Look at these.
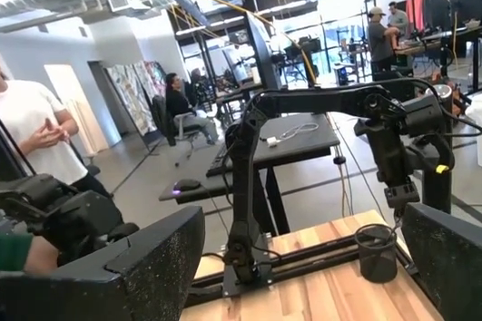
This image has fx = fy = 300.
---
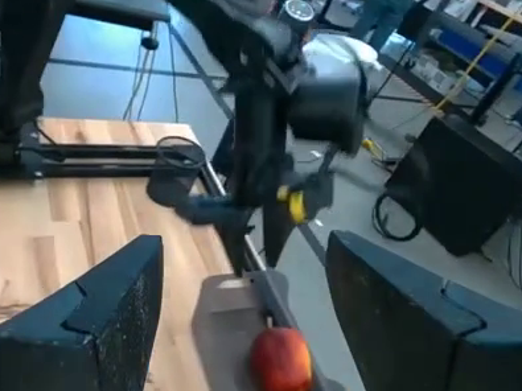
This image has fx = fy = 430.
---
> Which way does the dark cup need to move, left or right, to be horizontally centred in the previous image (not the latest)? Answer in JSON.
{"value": "left"}
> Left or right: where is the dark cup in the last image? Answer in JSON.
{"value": "left"}
